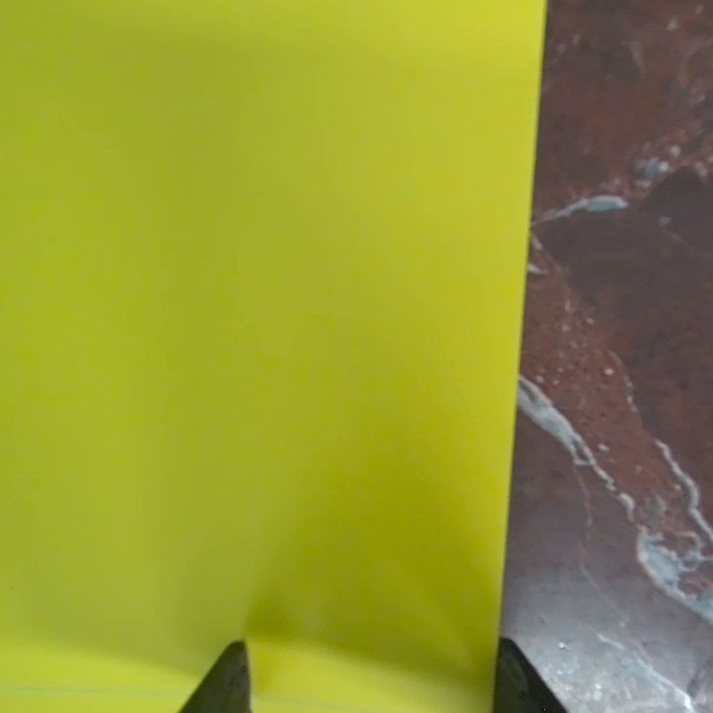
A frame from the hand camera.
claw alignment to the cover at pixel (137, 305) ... left 4.2 cm; up 6.3 cm
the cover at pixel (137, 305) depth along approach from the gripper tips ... 2.1 cm
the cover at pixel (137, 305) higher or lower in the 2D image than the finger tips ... higher
